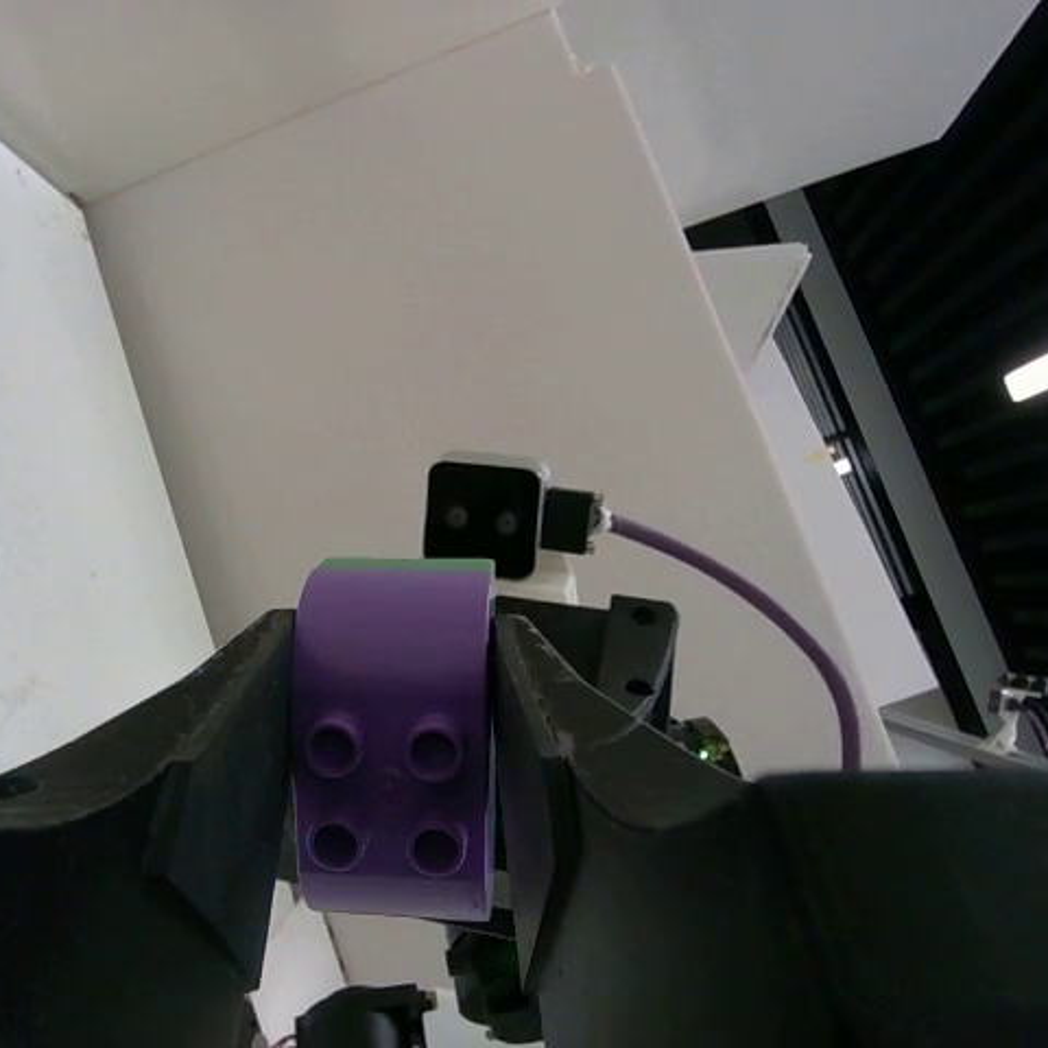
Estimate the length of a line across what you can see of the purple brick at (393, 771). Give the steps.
Real span ≈ 5.8 cm
Endpoints: (393, 562), (393, 915)
Apparent span = 915 - 562 = 353 px
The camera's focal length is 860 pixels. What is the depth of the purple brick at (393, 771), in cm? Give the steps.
Depth = focal length · real span / apparent span = 860 · 5.8 / 353 = 14.1 cm
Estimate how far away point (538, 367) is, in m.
0.804
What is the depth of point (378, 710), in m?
0.133
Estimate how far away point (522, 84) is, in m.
0.830
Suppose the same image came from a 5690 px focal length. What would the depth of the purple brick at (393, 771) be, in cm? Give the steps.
Depth = focal length · real span / apparent span = 5690 · 5.8 / 353 = 93.5 cm
